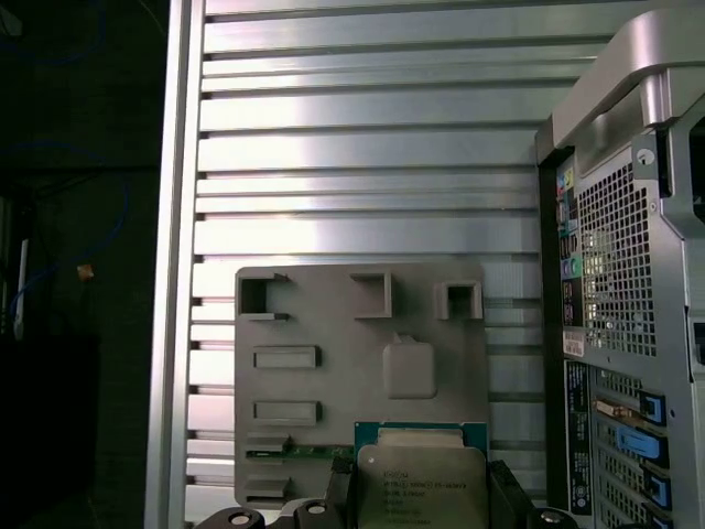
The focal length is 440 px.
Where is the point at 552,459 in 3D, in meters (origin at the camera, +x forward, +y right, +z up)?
(0.334, 0.155, -0.145)

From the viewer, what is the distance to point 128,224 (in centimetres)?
136.3

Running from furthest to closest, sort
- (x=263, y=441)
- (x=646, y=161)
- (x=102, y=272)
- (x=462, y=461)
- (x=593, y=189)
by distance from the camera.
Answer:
(x=102, y=272)
(x=263, y=441)
(x=593, y=189)
(x=646, y=161)
(x=462, y=461)

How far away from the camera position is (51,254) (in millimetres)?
1365

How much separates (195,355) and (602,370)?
1.074 ft

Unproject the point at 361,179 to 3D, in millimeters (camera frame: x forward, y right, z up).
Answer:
(394, 9, 83)

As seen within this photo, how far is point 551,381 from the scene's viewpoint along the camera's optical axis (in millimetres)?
341

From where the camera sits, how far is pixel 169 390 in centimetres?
38.5

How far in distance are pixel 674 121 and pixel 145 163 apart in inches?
56.65

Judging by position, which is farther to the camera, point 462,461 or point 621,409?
point 621,409

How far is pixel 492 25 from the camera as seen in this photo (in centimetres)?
39.4

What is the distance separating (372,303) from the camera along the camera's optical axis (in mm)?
377

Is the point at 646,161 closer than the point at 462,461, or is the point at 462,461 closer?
the point at 462,461

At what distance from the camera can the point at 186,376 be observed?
0.389 metres

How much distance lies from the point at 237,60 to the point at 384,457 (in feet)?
1.315

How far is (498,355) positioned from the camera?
0.372 meters

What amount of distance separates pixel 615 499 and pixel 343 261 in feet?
0.861

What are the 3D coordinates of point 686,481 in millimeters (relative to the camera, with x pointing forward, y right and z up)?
(199, 154, -96)

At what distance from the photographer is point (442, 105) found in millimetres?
392

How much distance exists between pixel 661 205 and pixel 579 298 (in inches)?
4.24

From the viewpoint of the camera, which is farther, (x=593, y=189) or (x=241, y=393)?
(x=241, y=393)

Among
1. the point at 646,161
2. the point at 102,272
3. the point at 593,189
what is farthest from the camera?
the point at 102,272

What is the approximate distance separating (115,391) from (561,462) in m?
1.356
